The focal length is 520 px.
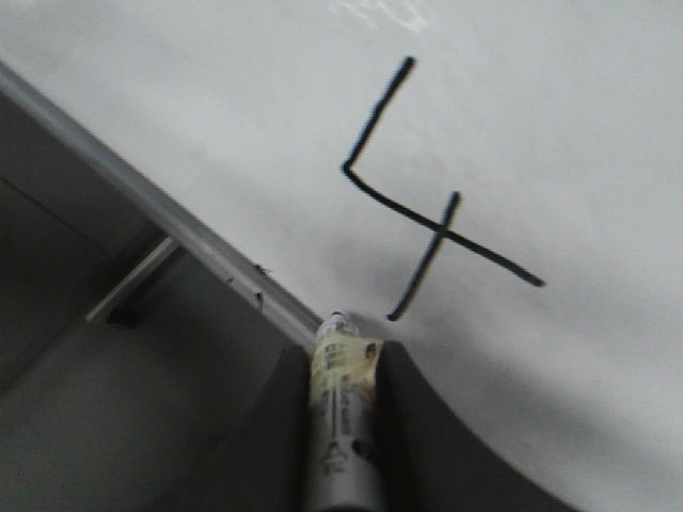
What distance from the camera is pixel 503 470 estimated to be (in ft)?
0.228

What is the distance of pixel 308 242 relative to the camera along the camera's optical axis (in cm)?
22.6

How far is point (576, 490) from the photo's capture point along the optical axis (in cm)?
18.3

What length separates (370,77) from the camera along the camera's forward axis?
0.187 metres

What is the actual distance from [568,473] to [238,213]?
17.1 centimetres

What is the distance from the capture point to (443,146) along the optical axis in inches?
7.00

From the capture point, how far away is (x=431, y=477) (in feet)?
0.221

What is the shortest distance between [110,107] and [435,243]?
203 millimetres

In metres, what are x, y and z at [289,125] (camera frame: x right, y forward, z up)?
(-0.023, 0.214, 0.049)

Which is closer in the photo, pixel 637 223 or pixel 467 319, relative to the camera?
pixel 637 223

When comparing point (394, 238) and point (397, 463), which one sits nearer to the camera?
point (397, 463)

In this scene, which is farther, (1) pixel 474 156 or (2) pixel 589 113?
(1) pixel 474 156

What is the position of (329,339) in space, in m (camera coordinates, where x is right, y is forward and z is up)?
(-0.004, 0.124, -0.023)

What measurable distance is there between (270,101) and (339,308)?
3.62 inches

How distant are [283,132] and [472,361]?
0.118 metres

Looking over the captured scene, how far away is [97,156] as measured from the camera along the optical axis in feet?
1.000

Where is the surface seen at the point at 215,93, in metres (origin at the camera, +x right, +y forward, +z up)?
(-0.058, 0.234, 0.067)

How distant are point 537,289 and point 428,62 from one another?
8.3 centimetres

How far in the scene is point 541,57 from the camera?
152 millimetres

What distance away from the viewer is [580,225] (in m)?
0.158

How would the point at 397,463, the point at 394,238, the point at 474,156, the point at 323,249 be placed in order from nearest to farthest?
the point at 397,463 < the point at 474,156 < the point at 394,238 < the point at 323,249

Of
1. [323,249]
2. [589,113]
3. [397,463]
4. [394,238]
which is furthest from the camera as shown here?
[323,249]

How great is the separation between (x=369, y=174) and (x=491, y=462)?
0.139 meters
